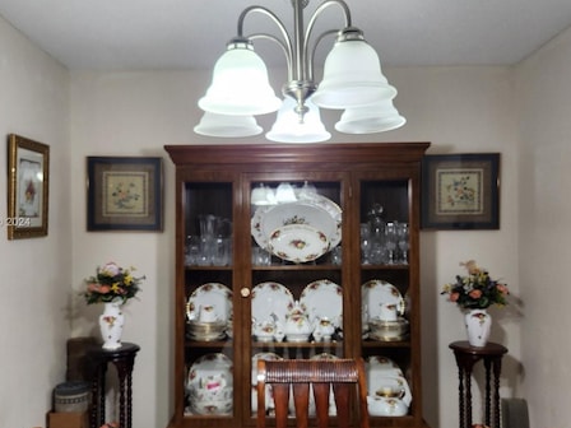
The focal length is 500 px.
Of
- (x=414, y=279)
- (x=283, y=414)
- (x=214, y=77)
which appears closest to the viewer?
(x=214, y=77)

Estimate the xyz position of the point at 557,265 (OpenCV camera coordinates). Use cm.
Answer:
(124, 24, 232)

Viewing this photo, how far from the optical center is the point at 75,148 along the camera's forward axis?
275 centimetres

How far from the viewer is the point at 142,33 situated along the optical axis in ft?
7.28

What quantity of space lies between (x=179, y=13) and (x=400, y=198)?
1.28m

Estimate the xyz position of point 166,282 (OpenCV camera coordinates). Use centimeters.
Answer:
(-65, 37, 274)

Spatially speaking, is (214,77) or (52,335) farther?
(52,335)

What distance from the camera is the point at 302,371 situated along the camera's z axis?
1797 millimetres

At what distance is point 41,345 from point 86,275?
1.55 ft

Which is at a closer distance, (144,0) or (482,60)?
(144,0)

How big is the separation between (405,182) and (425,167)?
0.41m

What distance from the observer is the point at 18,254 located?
2.16 m

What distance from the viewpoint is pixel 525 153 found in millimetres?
2637

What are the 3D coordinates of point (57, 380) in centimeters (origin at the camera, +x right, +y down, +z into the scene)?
(-116, 85, 254)

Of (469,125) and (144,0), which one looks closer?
(144,0)

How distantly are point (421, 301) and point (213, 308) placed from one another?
1.07 meters

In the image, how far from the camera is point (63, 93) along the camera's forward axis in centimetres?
265

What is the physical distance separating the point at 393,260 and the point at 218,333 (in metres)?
0.91

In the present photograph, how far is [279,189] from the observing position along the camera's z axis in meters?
2.45

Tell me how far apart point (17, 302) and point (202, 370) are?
2.91 feet

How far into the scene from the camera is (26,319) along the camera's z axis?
2.22m

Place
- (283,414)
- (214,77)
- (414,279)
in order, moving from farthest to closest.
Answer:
(414,279), (283,414), (214,77)

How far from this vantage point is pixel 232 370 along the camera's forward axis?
7.75 ft
